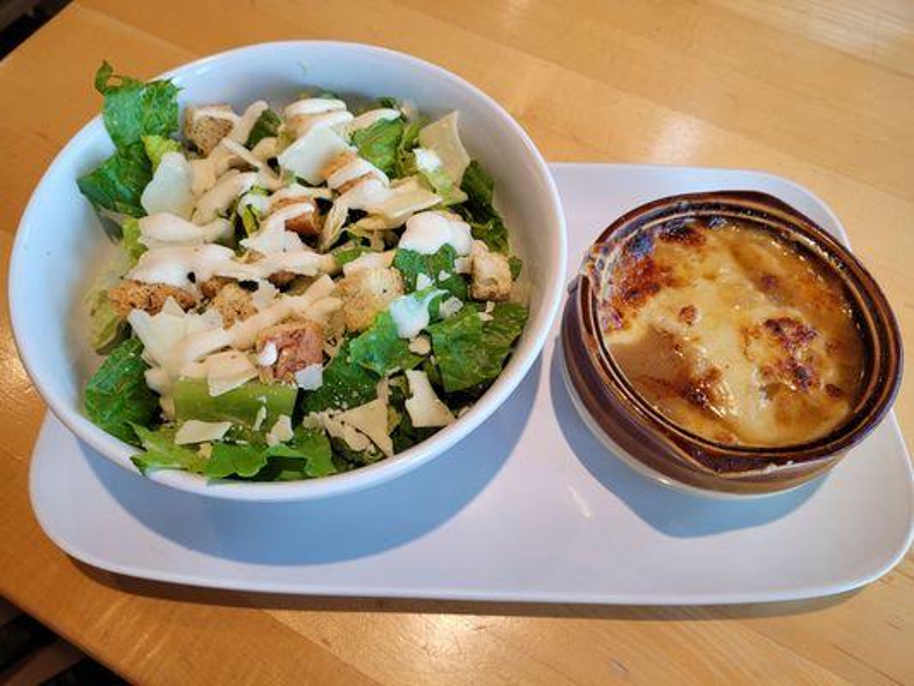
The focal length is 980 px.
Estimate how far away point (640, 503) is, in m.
0.37
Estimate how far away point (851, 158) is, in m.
0.49
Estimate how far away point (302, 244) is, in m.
0.38
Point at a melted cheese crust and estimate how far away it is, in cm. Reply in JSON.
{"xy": [733, 333], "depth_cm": 38.5}
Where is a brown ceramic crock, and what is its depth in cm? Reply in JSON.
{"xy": [679, 441], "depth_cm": 33.7}
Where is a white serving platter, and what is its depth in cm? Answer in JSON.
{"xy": [505, 494], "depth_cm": 36.6}
